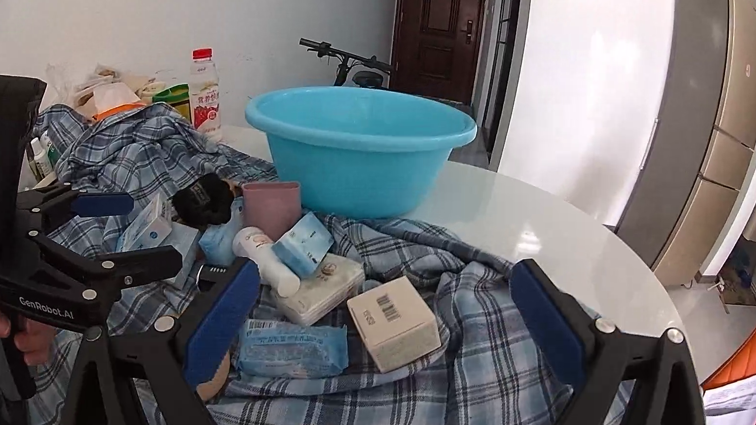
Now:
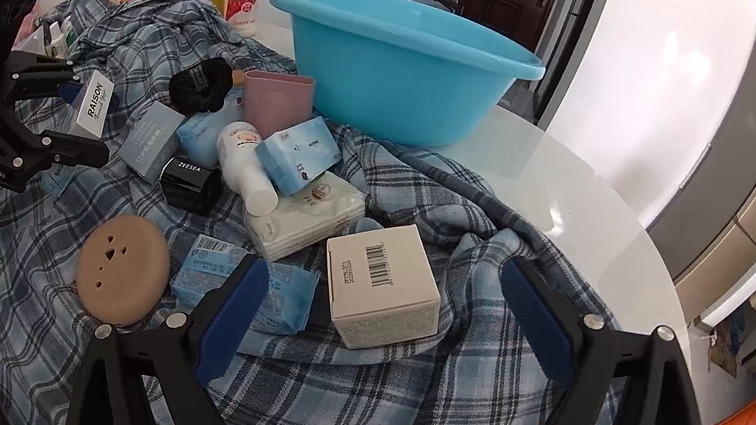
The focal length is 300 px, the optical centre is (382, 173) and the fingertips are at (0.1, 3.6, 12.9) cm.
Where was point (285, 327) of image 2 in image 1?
[333, 368]
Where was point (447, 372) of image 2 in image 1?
[457, 370]
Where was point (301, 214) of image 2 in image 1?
[320, 289]
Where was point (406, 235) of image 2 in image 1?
[401, 284]
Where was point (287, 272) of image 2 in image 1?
[323, 330]
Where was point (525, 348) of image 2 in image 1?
[510, 341]
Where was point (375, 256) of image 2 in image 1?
[384, 302]
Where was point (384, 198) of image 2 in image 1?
[377, 263]
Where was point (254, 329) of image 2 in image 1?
[310, 377]
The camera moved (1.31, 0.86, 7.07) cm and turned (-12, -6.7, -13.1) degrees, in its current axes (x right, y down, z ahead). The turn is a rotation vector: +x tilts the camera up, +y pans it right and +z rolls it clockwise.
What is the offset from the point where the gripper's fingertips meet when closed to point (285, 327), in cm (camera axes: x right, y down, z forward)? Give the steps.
Match in image 1: (333, 368)
Lens distortion: too large to triangulate
Depth ≈ 13.8 cm
Right of the camera ≈ -5.1 cm
Down from the camera ≈ 8.1 cm
From the fingertips = (right, down, depth) − fingertips = (-5.1, 8.1, 13.8) − (0.1, 3.6, 12.9) = (-5.2, 4.5, 0.9) cm
Would the fingertips close on that exact spot? no
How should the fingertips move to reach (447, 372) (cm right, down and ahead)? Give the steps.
Match in image 1: (457, 370)
Lens distortion: too large to triangulate
Depth ≈ 13.8 cm
Right of the camera ≈ 3.6 cm
Down from the camera ≈ 11.1 cm
From the fingertips = (right, down, depth) − fingertips = (3.6, 11.1, 13.8) − (0.1, 3.6, 12.9) = (3.5, 7.5, 0.9) cm
Would the fingertips close on that exact spot? no
